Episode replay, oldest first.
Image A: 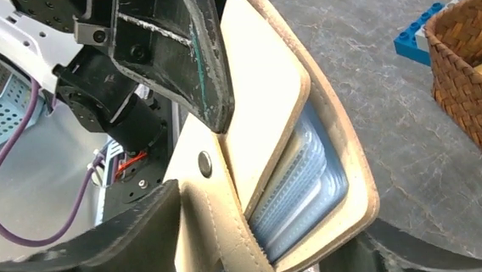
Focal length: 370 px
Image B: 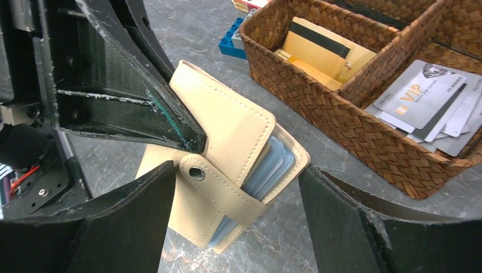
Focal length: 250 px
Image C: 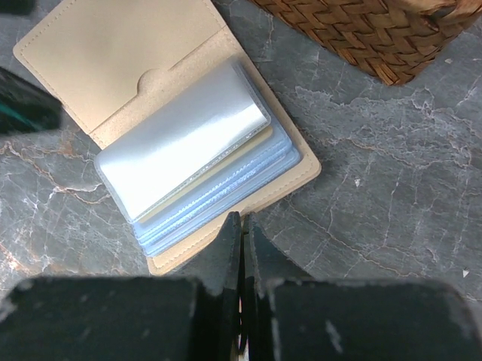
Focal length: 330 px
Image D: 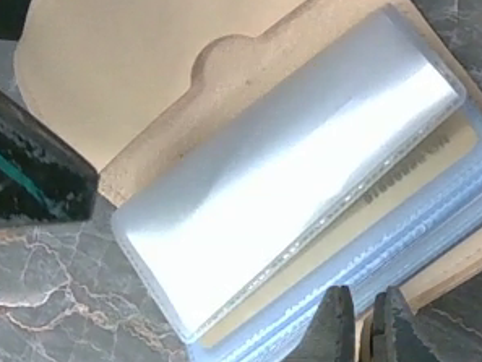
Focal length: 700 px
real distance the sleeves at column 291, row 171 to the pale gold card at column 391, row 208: 1.0 in
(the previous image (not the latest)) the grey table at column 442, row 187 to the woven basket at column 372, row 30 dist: 3.6 in
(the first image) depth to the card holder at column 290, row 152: 3.8 in
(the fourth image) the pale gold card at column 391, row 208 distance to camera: 6.2 in
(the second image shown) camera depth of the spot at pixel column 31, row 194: 13.3 in
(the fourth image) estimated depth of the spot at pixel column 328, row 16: 7.6 in
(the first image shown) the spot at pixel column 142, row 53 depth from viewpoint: 6.8 in
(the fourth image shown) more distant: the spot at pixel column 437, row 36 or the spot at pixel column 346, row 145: the spot at pixel column 437, row 36
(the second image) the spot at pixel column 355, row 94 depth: 10.0 in
